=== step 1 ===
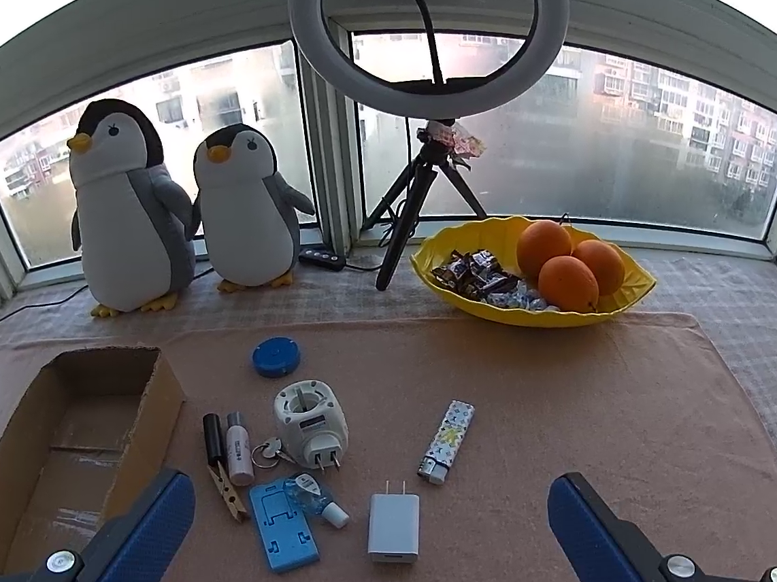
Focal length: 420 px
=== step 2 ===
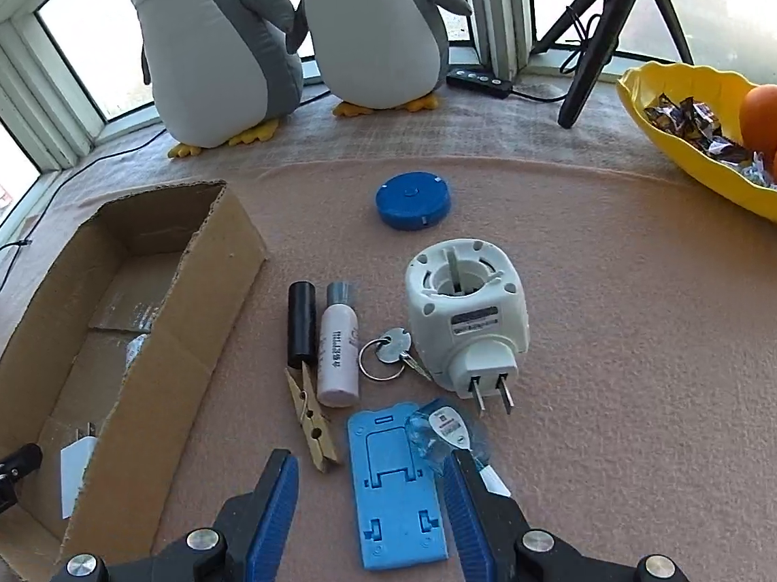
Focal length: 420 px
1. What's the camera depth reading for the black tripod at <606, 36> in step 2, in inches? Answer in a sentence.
It's roughly 8.6 inches from the lens.
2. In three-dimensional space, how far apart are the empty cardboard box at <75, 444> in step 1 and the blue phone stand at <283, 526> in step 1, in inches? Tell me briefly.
Around 9.8 inches.
